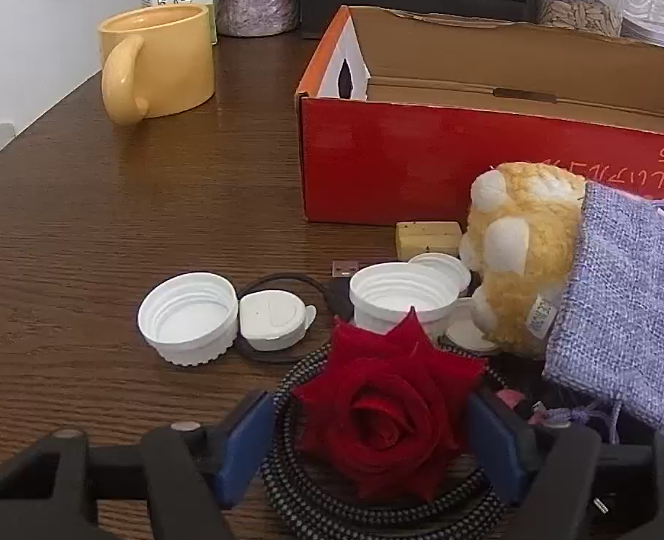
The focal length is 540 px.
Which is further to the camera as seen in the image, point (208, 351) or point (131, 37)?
point (131, 37)

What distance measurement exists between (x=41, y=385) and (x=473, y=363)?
171 mm

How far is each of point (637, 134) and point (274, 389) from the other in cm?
20.2

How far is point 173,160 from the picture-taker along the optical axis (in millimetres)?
351

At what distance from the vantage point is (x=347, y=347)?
16.5cm

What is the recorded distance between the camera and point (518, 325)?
17.9cm

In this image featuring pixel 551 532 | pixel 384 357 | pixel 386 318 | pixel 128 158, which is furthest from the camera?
pixel 128 158

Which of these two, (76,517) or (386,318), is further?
(386,318)

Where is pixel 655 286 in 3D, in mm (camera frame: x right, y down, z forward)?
(104, 6, 152)

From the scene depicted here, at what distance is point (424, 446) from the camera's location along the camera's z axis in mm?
143

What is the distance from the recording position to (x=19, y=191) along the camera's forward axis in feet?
1.073

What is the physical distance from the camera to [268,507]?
163mm

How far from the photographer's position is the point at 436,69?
43.9cm

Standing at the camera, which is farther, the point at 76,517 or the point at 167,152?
the point at 167,152

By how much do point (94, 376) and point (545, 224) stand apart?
18.4 cm

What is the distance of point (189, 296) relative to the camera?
219 mm

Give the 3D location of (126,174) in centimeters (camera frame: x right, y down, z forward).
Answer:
(-13.7, -6.3, 33.7)

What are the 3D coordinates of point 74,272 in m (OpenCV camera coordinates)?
(-0.133, 0.002, 0.258)

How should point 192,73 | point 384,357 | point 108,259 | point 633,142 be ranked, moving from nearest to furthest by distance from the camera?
point 384,357
point 633,142
point 108,259
point 192,73

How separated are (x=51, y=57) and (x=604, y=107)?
795 mm

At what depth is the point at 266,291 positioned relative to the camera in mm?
227

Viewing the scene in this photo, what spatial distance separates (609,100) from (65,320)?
460 mm

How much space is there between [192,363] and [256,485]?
5.9 cm
